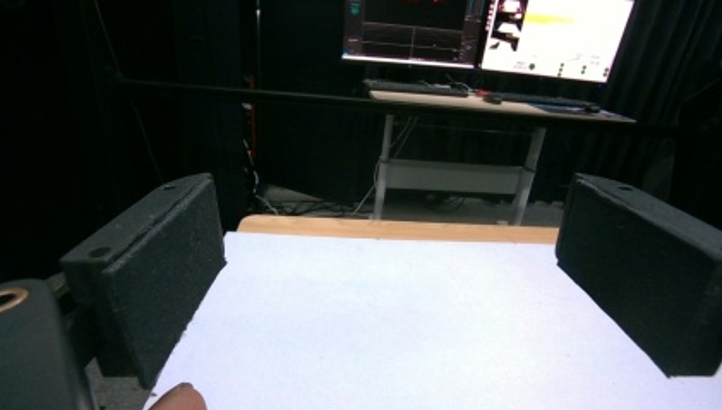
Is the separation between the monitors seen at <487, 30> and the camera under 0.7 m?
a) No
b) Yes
a
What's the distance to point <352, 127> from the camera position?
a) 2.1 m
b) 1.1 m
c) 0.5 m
a
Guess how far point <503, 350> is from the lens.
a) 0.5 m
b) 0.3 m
b
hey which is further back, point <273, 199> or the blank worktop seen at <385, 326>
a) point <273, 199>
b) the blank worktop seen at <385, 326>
a
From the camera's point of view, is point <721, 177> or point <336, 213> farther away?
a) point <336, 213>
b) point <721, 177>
a
